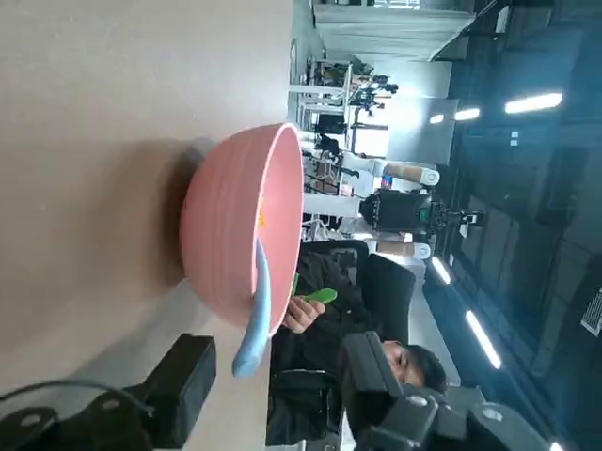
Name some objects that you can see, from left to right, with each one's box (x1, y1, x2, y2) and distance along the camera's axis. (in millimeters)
- pink bowl: [181, 124, 303, 336]; 172 mm
- blue spoon: [232, 237, 271, 378]; 153 mm
- white curtain: [314, 5, 475, 66]; 6836 mm
- ceiling light: [432, 257, 452, 285]; 6740 mm
- ceiling light: [455, 108, 481, 121]; 6504 mm
- ceiling light: [466, 310, 501, 369]; 4880 mm
- ceiling light: [505, 93, 562, 114]; 4435 mm

